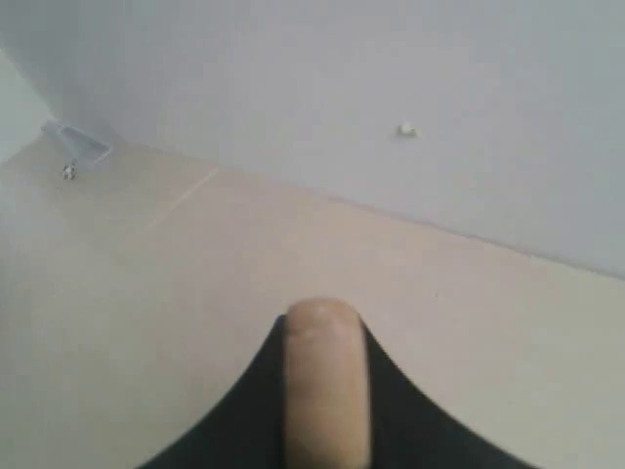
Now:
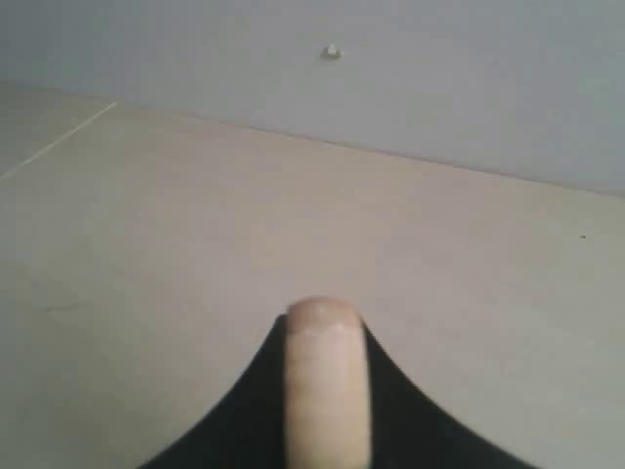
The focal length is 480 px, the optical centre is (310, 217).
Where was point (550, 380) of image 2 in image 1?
out of view
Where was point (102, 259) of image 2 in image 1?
[173, 369]
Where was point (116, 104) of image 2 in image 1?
[211, 183]
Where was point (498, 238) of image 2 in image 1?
[621, 391]
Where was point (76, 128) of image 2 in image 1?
[175, 211]
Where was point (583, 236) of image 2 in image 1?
out of view
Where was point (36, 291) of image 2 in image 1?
[114, 403]
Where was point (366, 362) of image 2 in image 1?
on the gripper
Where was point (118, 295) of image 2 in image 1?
[180, 418]
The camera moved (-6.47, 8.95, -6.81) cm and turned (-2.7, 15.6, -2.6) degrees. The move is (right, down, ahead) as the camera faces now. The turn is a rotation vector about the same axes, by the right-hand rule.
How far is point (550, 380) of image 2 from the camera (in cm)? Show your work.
Match in image 1: out of view, so can't triangulate
Depth by eye ≈ 34.3 cm
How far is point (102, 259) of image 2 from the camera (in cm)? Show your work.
Match in image 1: (173, 369)
Lens distortion: small
With the camera's turn undone = (173, 369) rotated by (2.7, -15.6, 2.6) degrees = (11, 352)
Shift in y = 352 - 259 = 93 px
Pixels from centre = 352 - 217 = 135 px
Depth = (focal length · move down - pixels from centre · move ahead) / shift = (480 · 8.95 - 135 · (-6.81)) / 93 = (4296 - (-919.35)) / 93 = 5215.35 / 93 = 56.1 cm
